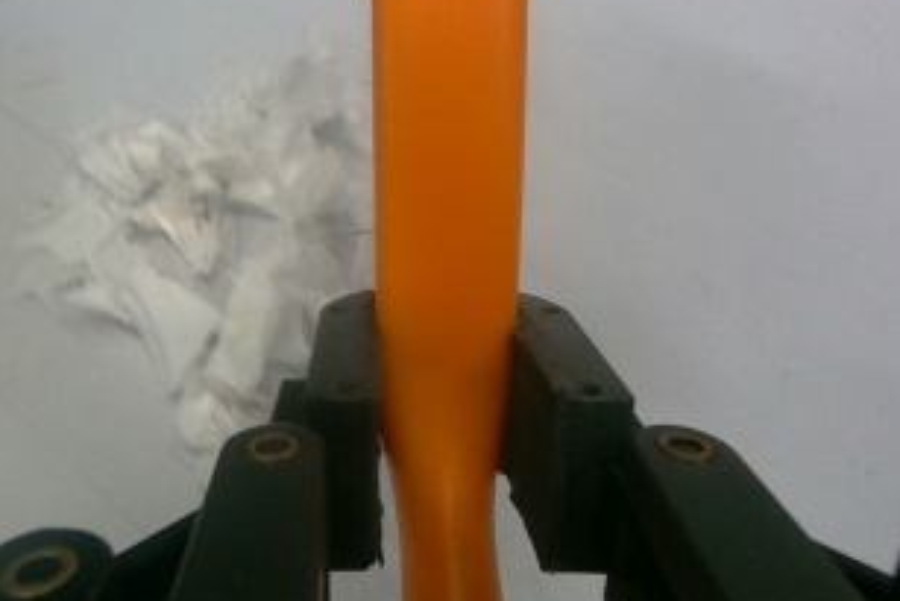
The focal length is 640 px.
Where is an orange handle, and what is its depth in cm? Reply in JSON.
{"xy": [450, 1], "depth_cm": 8.2}
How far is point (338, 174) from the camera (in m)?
0.252
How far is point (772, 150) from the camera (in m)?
0.227
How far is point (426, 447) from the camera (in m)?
0.093
